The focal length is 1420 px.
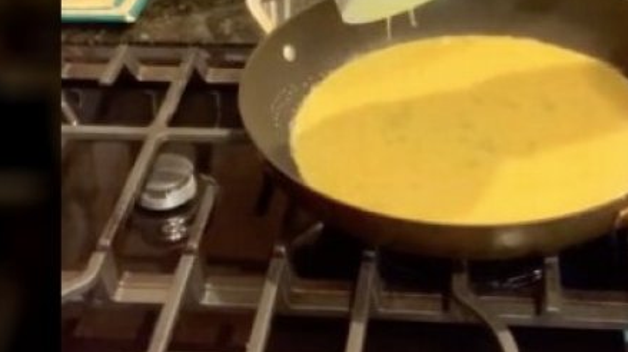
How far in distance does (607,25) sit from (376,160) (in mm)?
175

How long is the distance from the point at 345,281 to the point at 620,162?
0.49 feet

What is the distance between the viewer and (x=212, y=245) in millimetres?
714

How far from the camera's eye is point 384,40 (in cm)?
81

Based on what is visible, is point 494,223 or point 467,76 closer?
point 494,223

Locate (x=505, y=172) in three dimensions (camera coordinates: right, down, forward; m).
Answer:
(0.09, 0.00, 0.69)

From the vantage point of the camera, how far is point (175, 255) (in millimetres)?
704

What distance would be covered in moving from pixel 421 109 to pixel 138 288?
0.59ft

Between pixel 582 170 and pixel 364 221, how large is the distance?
5.2 inches

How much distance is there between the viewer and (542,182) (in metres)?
0.68

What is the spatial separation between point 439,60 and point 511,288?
0.60 feet

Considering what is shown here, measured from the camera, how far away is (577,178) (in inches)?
26.9

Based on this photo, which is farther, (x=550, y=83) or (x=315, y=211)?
(x=550, y=83)

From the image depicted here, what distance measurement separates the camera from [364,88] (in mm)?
776

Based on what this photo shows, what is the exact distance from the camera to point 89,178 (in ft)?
2.51

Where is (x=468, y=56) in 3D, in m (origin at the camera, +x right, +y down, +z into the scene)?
(0.09, -0.07, 0.80)

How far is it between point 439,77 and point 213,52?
0.16 meters

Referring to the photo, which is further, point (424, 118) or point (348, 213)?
point (424, 118)

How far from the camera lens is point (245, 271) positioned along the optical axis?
695mm

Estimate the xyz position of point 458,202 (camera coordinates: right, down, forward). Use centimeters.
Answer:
(7, 1, 67)

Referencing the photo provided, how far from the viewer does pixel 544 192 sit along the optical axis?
67 centimetres
